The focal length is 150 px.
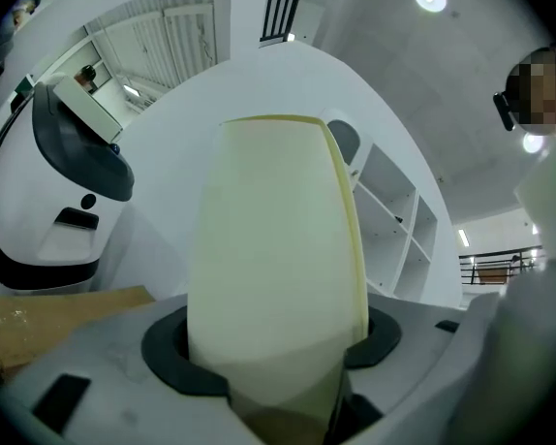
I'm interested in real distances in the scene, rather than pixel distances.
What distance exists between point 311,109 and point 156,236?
1.250 m

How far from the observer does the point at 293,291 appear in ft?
0.228

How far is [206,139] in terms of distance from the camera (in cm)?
70.0

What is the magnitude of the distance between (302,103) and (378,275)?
1194mm

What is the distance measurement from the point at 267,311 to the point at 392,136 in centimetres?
170.2

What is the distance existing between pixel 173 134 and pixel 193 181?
376 millimetres

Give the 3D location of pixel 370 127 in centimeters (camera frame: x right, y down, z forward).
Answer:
(79.3, -79.4, 99.1)

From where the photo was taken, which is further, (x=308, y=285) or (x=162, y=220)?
(x=162, y=220)

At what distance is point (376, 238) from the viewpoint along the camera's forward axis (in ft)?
2.499

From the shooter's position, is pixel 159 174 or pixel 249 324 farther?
pixel 159 174

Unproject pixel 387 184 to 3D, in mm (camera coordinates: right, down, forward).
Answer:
(668, -222, 759)

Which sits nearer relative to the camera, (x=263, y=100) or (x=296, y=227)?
(x=296, y=227)

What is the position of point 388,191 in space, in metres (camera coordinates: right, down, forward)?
(0.698, -0.188, 0.790)

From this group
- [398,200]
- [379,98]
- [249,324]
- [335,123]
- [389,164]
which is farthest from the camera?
[379,98]

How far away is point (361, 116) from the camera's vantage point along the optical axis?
997 millimetres

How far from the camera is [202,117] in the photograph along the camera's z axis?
72.0 cm

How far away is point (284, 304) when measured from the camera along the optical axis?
68mm

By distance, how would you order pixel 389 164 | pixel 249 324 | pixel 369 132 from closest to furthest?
pixel 249 324 < pixel 389 164 < pixel 369 132

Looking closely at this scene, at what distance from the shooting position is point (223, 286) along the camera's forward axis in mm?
68

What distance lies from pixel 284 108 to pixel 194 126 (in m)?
0.601

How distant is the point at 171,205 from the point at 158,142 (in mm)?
438

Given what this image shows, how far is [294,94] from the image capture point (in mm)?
887

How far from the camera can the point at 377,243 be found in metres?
0.745
